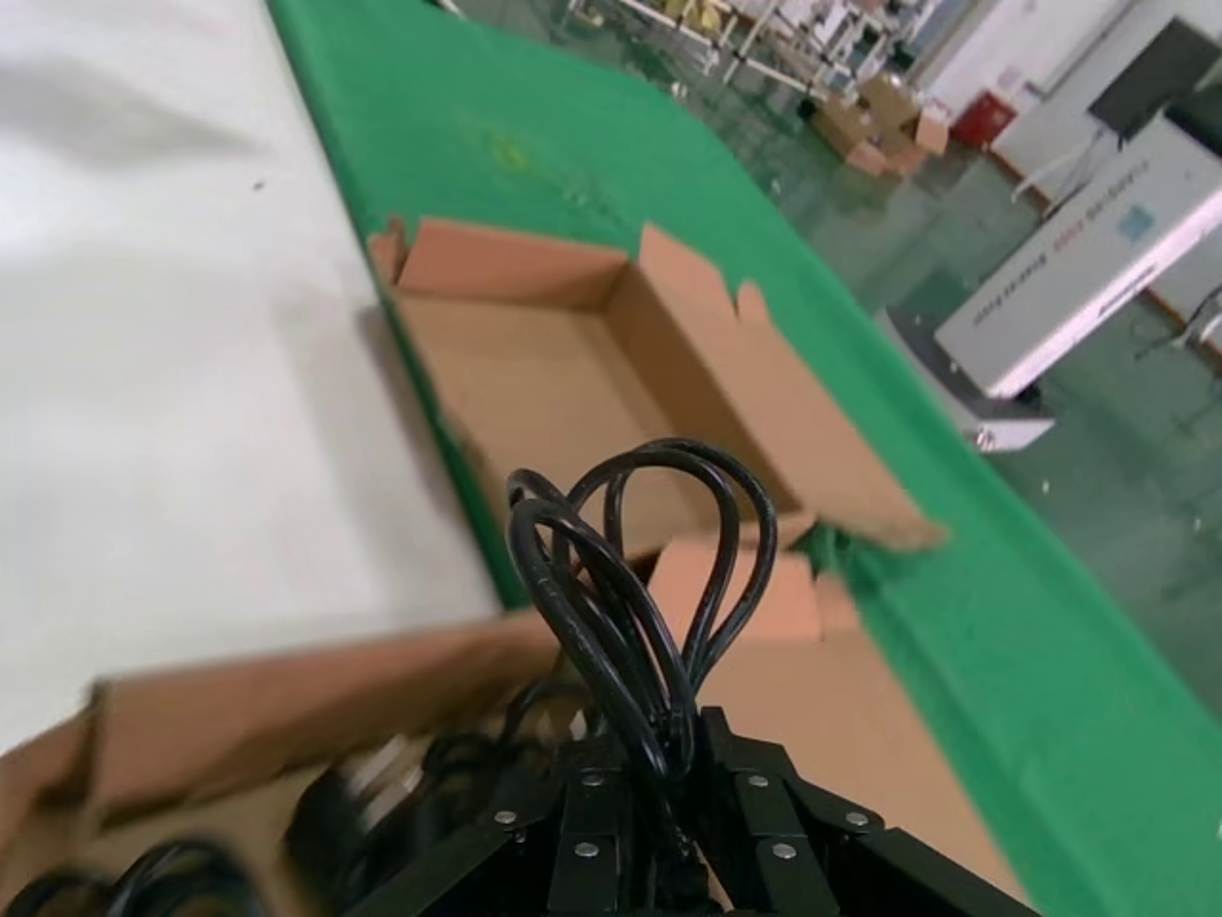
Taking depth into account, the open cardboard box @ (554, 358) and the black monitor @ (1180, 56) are 275.4 inches apart.
